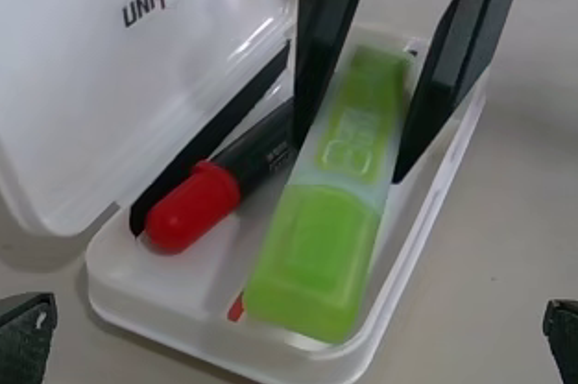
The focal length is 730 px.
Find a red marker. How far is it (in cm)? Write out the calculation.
Location: (216, 187)
Edge pixels: (209, 158), (243, 197)
Size in the image = √((243 - 209)² + (197 - 158)²) = 52 px
True size ≈ 1.4 cm
Distance from the camera = focal length · true size / size in the image = 730 · 1.4 / 52 = 19.7 cm
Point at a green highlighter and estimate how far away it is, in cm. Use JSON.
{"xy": [325, 205], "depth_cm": 16.6}
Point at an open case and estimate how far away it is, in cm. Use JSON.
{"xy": [216, 137], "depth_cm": 21.7}
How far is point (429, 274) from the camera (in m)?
0.206
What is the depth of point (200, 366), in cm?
18.1
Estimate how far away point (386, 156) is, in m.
0.181
